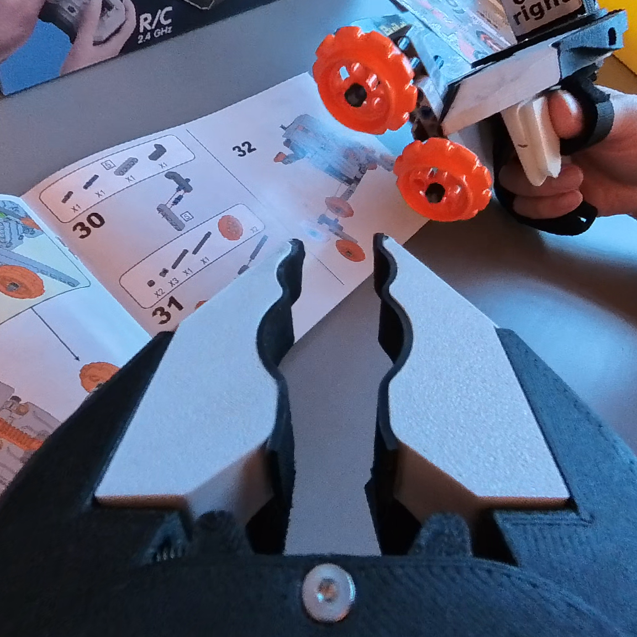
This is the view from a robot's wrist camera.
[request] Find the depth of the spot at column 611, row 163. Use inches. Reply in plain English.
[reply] The distance between the lens and the spot at column 611, row 163 is 9.4 in.
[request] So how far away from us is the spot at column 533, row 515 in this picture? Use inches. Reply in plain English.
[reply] The spot at column 533, row 515 appears at a camera distance of 2.5 in.
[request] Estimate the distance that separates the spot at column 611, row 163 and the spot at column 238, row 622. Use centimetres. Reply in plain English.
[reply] The distance from the spot at column 611, row 163 to the spot at column 238, row 622 is 28.6 cm.
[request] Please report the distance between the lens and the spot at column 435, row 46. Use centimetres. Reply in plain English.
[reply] The spot at column 435, row 46 appears at a camera distance of 33.4 cm.
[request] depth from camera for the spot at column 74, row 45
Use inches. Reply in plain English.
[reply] The estimated depth of the spot at column 74, row 45 from the camera is 8.2 in.
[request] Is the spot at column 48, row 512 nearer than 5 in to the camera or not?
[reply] Yes.
